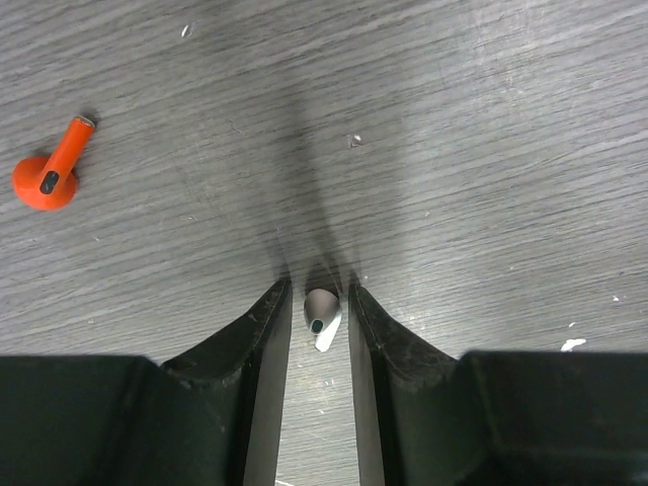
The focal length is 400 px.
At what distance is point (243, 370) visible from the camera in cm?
6.8

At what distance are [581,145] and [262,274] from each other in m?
0.11

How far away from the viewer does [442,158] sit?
0.397ft

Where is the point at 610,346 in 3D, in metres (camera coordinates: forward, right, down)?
(0.168, 0.122, 0.044)

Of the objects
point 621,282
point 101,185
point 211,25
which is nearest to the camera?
point 211,25

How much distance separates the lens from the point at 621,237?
0.14 metres

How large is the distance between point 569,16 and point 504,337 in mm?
118

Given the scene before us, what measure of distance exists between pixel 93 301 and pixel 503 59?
0.16 meters

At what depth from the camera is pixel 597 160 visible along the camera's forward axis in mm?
121

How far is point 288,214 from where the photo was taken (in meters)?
0.13

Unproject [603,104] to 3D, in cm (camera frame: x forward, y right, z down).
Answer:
(11.2, 8.0, -4.0)

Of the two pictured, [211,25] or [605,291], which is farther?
[605,291]

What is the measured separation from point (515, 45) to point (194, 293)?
0.13m

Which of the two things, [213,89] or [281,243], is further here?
[281,243]

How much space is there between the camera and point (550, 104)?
112 mm

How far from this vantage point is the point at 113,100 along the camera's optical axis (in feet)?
0.36

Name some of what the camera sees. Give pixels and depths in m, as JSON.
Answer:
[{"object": "white earbud", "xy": [322, 317], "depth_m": 0.141}, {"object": "orange earbud", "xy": [47, 175], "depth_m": 0.110}]

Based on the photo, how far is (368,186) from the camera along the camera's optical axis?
126 millimetres
